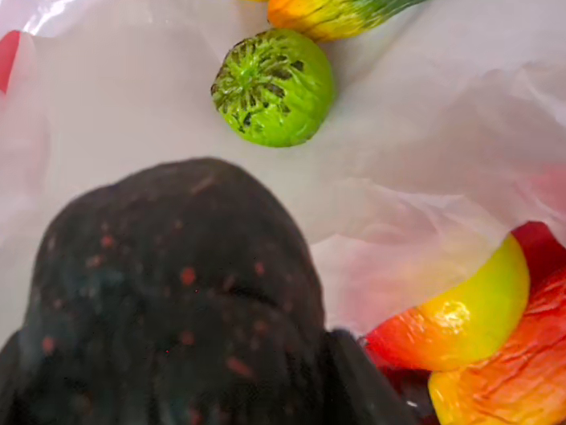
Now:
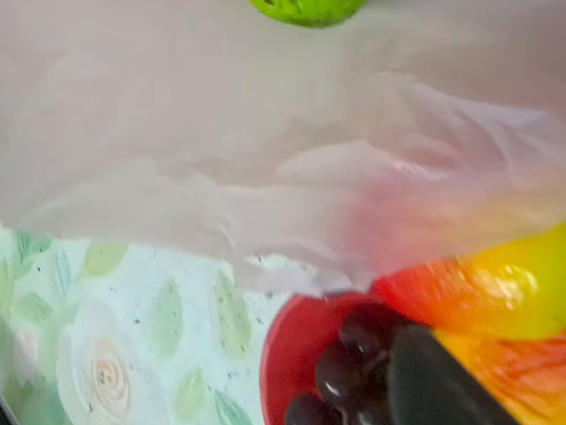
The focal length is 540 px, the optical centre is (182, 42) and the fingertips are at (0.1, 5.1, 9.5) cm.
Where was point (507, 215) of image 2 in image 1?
[444, 271]
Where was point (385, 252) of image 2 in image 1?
[367, 315]
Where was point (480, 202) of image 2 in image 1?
[424, 265]
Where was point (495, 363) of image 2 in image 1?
[474, 391]
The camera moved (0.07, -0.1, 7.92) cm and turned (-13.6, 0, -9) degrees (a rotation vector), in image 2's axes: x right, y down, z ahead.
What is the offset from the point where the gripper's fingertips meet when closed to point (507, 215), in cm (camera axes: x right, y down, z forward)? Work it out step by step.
Same point in image 1: (444, 271)
Lens distortion: small
Corrected for the turn = (444, 271) rotated by (13.6, 0, 9) degrees = (398, 166)
Shift in x = 398 - 507 = -109 px
Pixels from centre = 398 - 182 = 216 px
Depth = (focal length × move right - pixels from centre × move ahead) / shift = (540 × 0.07 - 216 × 7.92) / (-109) = (37.8 - 1710.72) / (-109) = -1672.92 / (-109) = 15.3 cm
Right of the camera ≈ 9.2 cm
Down from the camera ≈ 4.5 cm
Offset = (right, down, depth) - fingertips = (9.2, 4.5, 15.3) - (0.1, 5.1, 9.5) = (9.1, -0.6, 5.8) cm
Would closing now pinch that exact spot? no
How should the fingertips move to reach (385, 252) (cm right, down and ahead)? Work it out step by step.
Same point in image 1: (367, 315)
Lens distortion: small, but non-square pixels can throw off triangulation
Depth by eye ≈ 16.5 cm
Right of the camera ≈ 6.2 cm
Down from the camera ≈ 6.0 cm
Offset = (right, down, depth) - fingertips = (6.2, 6.0, 16.5) - (0.1, 5.1, 9.5) = (6.1, 0.9, 7.0) cm
Would closing now pinch that exact spot? no
